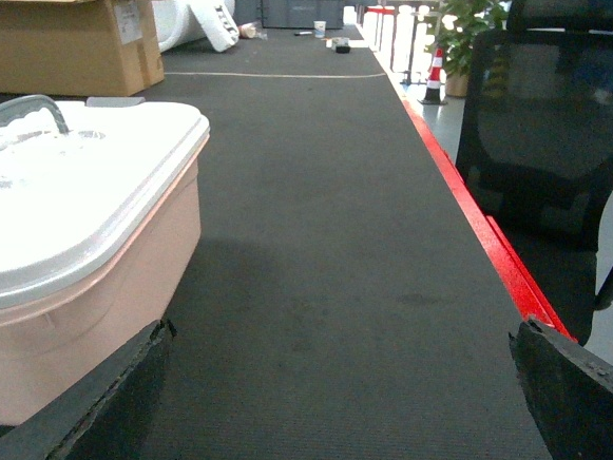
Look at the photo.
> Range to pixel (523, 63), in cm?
About 118.2 cm.
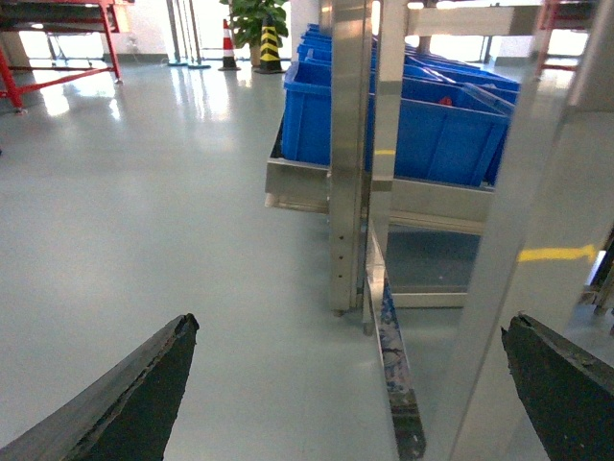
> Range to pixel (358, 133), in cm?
About 69.2 cm.
